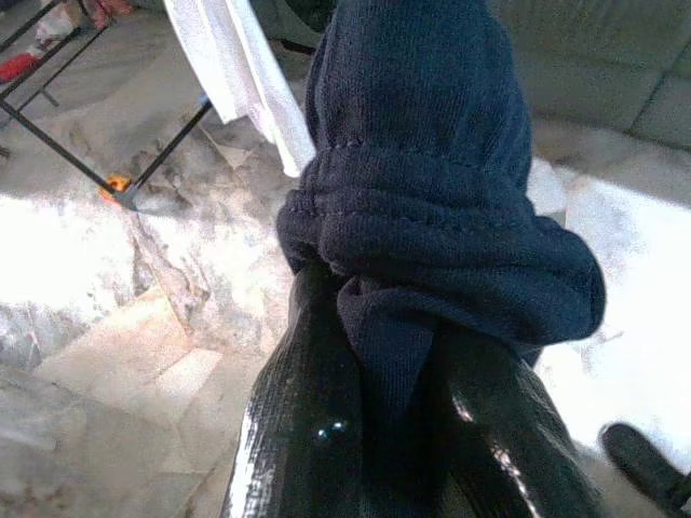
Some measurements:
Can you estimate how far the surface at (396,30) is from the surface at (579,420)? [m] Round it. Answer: 0.82
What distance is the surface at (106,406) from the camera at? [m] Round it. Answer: 0.89
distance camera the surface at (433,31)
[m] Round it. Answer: 0.07
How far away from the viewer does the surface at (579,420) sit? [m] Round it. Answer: 0.73
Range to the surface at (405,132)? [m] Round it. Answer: 0.07
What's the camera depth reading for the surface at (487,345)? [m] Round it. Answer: 0.06
